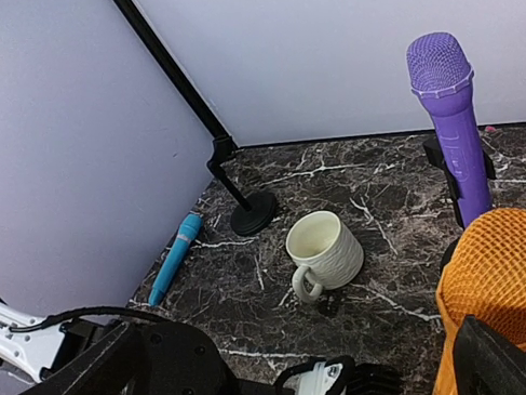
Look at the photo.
Question: Suppose someone pokes the orange microphone at 503,276 so it slides right in the picture; does it go away from the centre or toward the centre of the frame?
Answer: away from the centre

Question: By the rule that equal-sized things look smaller with distance, which of two equal-sized objects at these positions would seem largest, the purple microphone at 442,74 or the orange microphone at 503,276?
Answer: the orange microphone

Question: Shifting the gripper to the camera's left: is that moving closer to the purple microphone at 442,74?
Answer: no

Question: If a scanner read this picture from top to bottom, which of the purple microphone at 442,74 or the orange microphone at 503,276 would get scanned first?
Answer: the purple microphone

Question: Adding atmospheric haze in post, where far objects fade toward gray, which of the purple microphone at 442,74 or the orange microphone at 503,276 would fade more toward gray?
Answer: the purple microphone

Question: Would a rule saying the gripper must be to the left of the purple microphone at 442,74, in the camera's view, be satisfied?
Answer: yes

